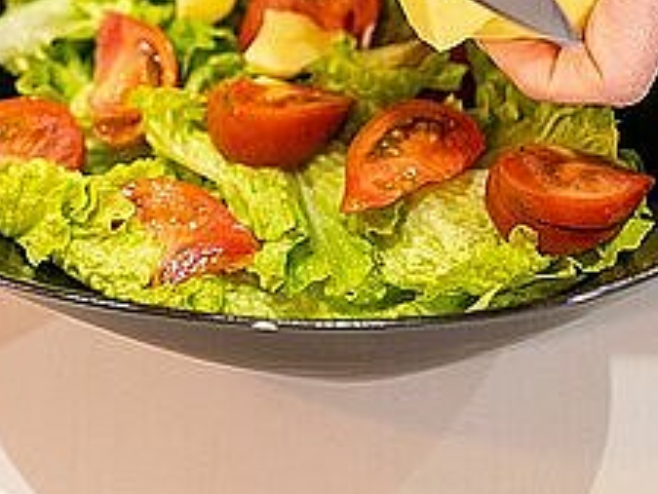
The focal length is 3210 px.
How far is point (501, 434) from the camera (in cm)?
108.7
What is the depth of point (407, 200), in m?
1.076
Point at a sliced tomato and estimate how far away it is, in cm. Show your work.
Pixel: (562, 194)
Opposite edges: (486, 182), (641, 200)
Apparent size = sqrt((641 - 486)^2 + (200 - 182)^2) = 156 px
Actual size ≈ 5.1 cm
Distance = focal length * actual size / apparent size = 3210 * 5.1 / 156 = 104.9 cm
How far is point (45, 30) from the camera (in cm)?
118.9
